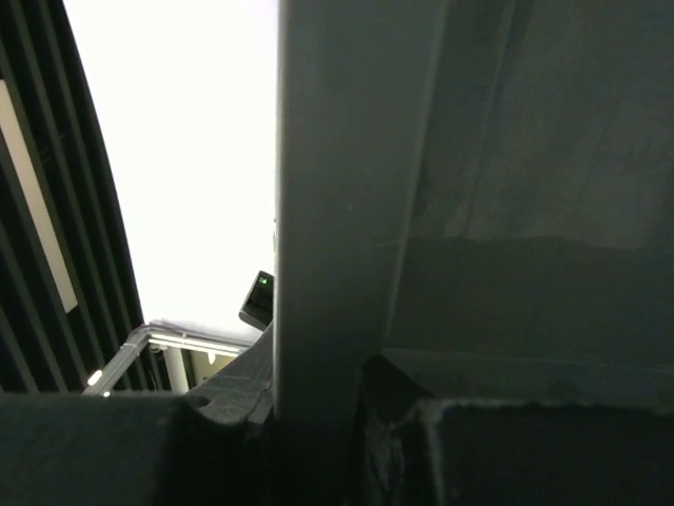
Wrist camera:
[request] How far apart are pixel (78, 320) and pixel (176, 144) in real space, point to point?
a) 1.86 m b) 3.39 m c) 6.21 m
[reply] a)
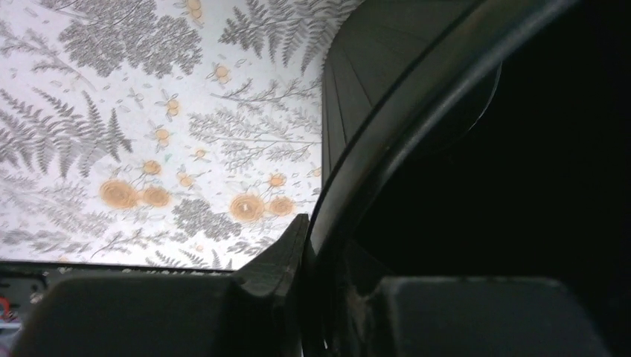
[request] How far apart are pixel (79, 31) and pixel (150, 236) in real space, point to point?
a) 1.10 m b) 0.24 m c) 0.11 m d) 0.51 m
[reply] b)
